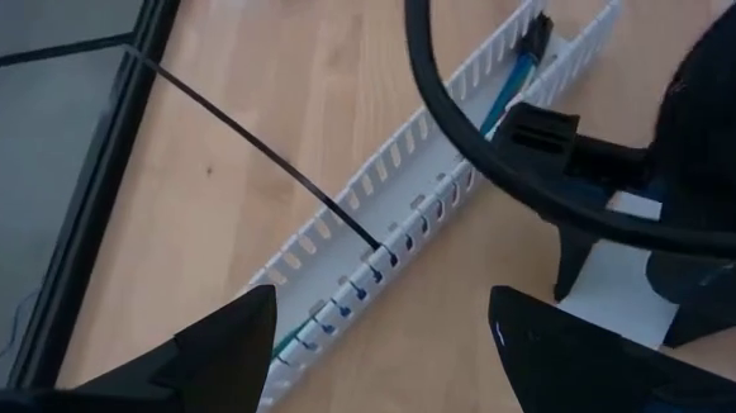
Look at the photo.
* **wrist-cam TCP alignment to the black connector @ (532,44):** 127 mm to the right; 84 mm up
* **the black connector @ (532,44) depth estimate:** 311 mm
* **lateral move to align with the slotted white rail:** 33 mm to the right
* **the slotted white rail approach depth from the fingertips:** 196 mm
